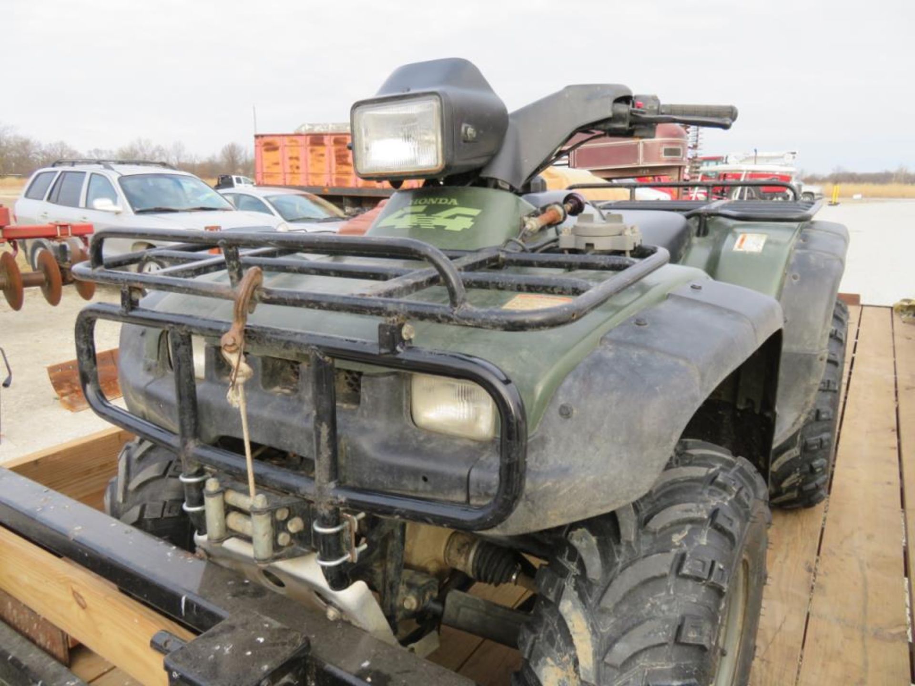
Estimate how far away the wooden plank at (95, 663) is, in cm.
225.8
